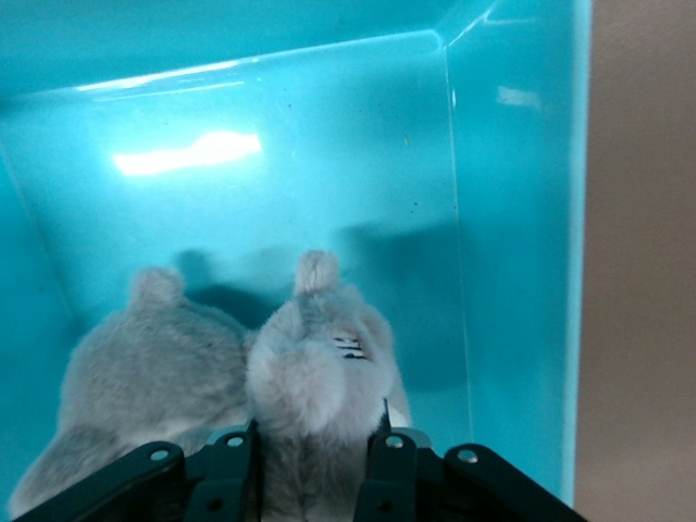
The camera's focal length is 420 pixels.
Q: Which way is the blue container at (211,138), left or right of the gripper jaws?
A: left
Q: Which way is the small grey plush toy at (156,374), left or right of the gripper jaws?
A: left
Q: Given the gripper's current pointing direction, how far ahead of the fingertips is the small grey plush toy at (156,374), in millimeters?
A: 14
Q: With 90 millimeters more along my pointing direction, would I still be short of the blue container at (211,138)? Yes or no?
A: no
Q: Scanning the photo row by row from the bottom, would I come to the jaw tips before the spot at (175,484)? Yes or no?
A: no
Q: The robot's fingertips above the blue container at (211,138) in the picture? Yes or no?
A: no
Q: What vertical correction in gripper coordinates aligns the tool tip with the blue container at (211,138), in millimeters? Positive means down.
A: -120
